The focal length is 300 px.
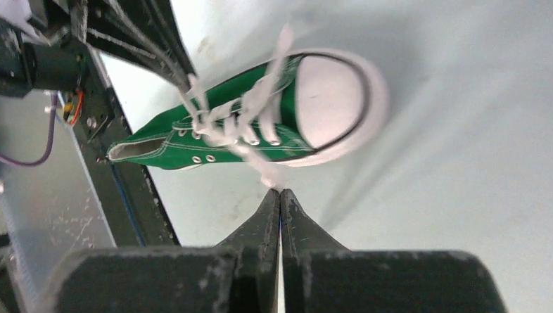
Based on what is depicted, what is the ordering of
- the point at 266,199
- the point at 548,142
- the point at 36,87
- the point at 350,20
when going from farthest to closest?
the point at 36,87
the point at 350,20
the point at 548,142
the point at 266,199

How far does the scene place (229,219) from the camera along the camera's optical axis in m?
0.328

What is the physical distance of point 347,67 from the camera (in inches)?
8.42

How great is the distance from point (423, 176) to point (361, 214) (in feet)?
0.189

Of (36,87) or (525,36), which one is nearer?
(525,36)

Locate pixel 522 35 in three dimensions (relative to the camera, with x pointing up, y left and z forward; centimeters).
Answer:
(7.6, -15.4, 18.6)

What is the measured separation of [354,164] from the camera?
0.819ft

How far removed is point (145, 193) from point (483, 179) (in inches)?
14.57

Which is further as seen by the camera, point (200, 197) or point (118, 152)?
point (200, 197)

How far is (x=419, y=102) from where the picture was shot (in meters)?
0.220

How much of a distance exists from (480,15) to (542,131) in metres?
0.084

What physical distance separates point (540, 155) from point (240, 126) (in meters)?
0.202

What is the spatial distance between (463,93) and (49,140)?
1.869ft

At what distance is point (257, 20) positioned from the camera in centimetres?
28.7

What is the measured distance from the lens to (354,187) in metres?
0.252

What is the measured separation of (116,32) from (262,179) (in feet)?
0.541

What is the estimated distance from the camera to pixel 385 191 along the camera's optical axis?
238 mm

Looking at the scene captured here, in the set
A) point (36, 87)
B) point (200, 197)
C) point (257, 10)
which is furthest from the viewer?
point (36, 87)

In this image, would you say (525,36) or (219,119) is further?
(219,119)

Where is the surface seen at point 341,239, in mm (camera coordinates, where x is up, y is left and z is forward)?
(-72, -56, 262)

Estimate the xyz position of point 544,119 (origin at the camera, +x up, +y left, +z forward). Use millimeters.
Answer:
(23, -166, 183)

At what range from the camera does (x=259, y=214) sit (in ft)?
0.353

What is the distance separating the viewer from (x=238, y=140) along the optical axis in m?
0.244
